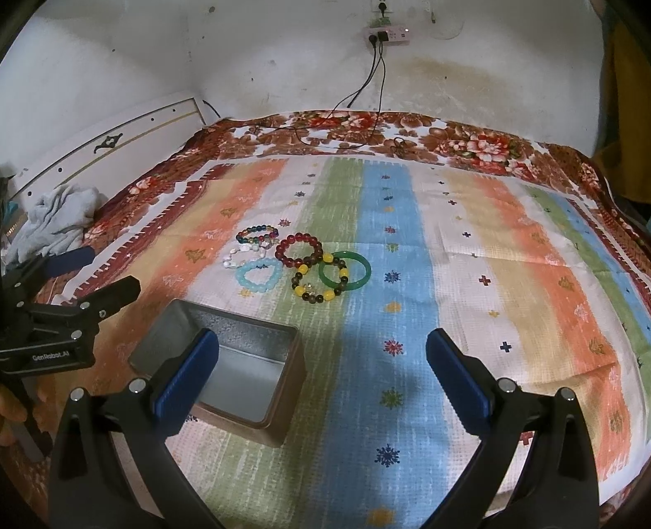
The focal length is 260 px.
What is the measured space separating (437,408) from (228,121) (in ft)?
4.353

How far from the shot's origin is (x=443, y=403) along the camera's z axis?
7.92 inches

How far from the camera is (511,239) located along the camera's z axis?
393 mm

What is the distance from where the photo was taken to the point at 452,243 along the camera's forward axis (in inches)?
15.34

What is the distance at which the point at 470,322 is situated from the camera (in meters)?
0.273

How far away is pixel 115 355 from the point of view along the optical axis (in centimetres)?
23.2

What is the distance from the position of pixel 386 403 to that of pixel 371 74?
1.139 m

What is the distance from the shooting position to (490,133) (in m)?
0.748

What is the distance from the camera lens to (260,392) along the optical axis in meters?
0.224

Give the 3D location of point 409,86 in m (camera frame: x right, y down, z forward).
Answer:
(0.357, -0.751, 0.840)

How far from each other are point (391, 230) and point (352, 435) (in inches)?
12.99

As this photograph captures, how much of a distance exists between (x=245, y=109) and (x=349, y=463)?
4.522ft

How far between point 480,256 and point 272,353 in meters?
0.349

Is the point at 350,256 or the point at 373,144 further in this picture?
the point at 373,144

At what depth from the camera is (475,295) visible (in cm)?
30.5

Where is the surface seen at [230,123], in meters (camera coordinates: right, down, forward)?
(-0.457, -0.674, 1.022)

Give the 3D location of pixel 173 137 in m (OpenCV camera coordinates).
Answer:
(-0.700, -0.582, 0.910)

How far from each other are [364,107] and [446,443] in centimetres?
116.1

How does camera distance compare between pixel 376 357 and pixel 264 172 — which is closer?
pixel 376 357

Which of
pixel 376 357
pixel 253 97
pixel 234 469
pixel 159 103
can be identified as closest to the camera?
pixel 234 469

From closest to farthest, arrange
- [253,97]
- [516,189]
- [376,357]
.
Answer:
1. [376,357]
2. [516,189]
3. [253,97]

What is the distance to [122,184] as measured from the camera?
693 mm

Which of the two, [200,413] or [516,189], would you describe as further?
[516,189]
